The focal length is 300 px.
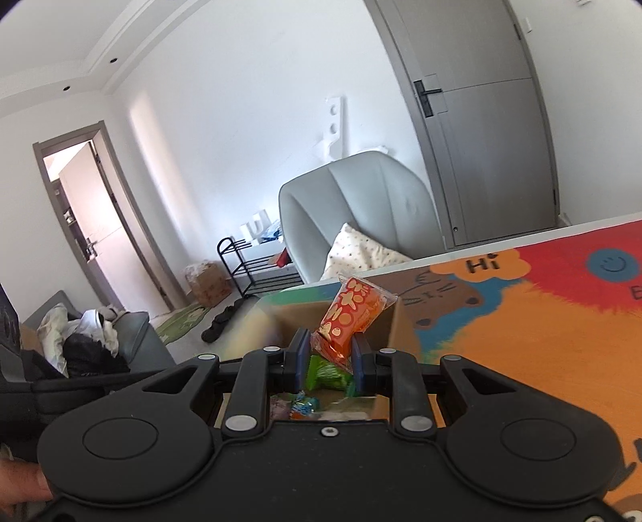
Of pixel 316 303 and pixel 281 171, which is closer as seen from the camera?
pixel 316 303

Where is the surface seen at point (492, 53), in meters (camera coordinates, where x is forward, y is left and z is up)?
(1.239, -0.964, 1.251)

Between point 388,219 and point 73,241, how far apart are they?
2380 mm

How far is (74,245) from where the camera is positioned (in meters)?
1.744

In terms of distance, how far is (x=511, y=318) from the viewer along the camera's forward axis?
31.1 centimetres

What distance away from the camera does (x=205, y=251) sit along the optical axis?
2588 millimetres

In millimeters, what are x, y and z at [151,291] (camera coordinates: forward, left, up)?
(2658, 1818, -266)

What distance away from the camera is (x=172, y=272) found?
8.624 ft

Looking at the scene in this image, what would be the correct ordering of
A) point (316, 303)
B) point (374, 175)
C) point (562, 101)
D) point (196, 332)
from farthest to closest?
point (196, 332) → point (562, 101) → point (374, 175) → point (316, 303)

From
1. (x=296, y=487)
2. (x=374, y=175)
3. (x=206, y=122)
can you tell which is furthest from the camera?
(x=206, y=122)

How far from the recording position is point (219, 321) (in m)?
2.048

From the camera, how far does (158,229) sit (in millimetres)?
2498

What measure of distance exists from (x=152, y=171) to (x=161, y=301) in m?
1.295

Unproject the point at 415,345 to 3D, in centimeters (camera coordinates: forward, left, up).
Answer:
(26.5, -8.0, -7.5)

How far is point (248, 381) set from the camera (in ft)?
0.247

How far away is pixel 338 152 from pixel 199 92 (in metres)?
1.207

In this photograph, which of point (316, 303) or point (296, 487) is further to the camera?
point (316, 303)

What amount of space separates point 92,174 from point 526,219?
146.11 inches

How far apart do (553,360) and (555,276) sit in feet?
0.504

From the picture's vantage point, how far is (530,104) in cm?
132.2

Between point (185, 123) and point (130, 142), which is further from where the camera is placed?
point (130, 142)

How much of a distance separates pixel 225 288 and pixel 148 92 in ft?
6.275

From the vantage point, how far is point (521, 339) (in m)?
0.277
